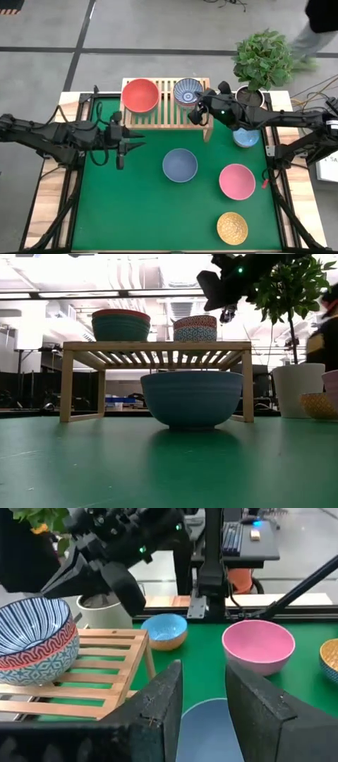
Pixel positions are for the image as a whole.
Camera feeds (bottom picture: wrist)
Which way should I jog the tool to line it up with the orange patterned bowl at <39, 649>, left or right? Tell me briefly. The orange patterned bowl at <39, 649>? left.
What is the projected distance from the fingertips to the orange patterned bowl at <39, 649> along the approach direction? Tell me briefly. The orange patterned bowl at <39, 649>: 16.4 cm.
